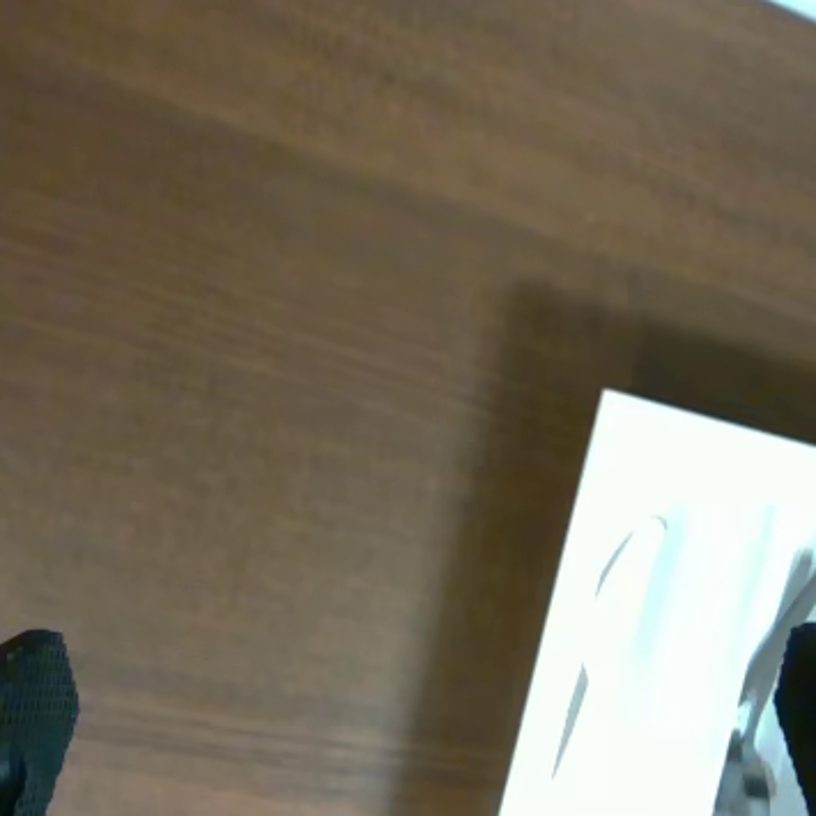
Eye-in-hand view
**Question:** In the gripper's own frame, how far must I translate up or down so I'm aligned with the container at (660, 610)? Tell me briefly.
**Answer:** The gripper should go 17.6 centimetres down.

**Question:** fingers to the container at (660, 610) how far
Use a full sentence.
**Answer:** Measured at the fingertips, my distance to the container at (660, 610) is 29.4 centimetres.

